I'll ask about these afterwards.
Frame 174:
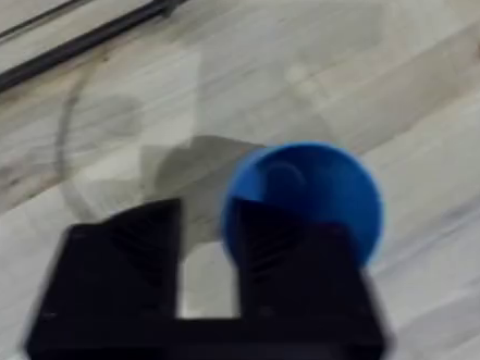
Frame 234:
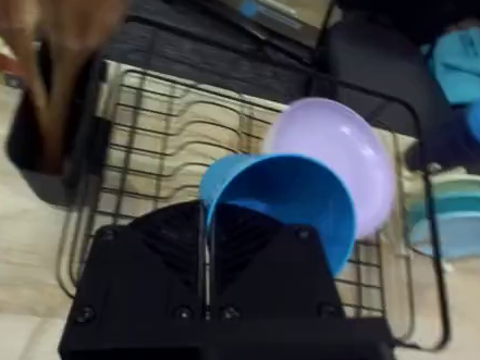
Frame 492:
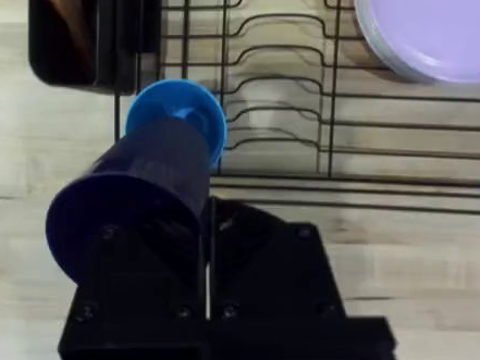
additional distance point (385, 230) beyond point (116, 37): 14cm
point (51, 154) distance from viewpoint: 41cm
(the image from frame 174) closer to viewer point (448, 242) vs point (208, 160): point (208, 160)
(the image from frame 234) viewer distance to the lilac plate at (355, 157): 54cm
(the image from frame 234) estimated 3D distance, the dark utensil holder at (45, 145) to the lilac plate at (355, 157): 38cm
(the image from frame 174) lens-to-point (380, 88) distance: 30cm
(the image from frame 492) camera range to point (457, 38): 36cm
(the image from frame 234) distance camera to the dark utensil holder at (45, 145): 33cm
